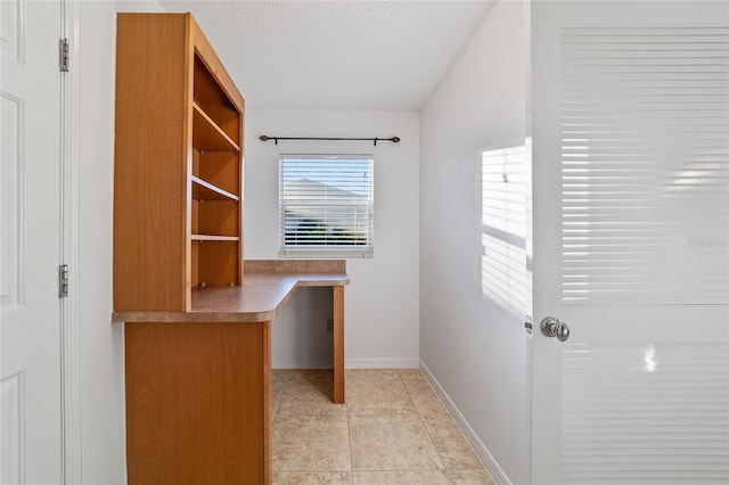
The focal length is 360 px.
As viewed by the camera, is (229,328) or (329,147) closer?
(229,328)

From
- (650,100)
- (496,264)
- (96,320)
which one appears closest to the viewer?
(650,100)

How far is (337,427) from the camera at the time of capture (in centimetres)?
234

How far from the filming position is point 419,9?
6.18 ft

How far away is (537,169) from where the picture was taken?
3.51 ft

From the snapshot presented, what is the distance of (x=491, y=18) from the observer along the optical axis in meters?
1.87

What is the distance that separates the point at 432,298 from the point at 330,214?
1.21 metres

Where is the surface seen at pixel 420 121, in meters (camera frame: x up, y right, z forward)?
(1.13, 0.53, 3.41)

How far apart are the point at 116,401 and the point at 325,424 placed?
136 cm

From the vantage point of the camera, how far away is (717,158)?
105 centimetres

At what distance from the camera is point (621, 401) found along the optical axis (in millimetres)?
1076

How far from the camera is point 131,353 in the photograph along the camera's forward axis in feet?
4.62

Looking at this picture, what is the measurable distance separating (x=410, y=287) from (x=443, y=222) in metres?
0.97

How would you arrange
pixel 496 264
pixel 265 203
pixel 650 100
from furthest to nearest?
pixel 265 203 > pixel 496 264 > pixel 650 100

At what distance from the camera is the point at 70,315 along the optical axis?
44.4 inches

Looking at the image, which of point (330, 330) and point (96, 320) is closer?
point (96, 320)

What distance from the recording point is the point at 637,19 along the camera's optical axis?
1.05 meters

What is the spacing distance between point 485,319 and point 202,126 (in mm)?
1764

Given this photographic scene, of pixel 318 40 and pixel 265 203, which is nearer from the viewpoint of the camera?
pixel 318 40

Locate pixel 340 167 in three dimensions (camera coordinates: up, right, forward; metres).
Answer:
(0.70, -0.23, 3.43)

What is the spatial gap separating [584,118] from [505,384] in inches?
48.2

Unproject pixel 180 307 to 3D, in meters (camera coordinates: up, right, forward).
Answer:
(-0.24, -0.68, 1.35)

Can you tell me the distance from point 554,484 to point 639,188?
2.97 ft
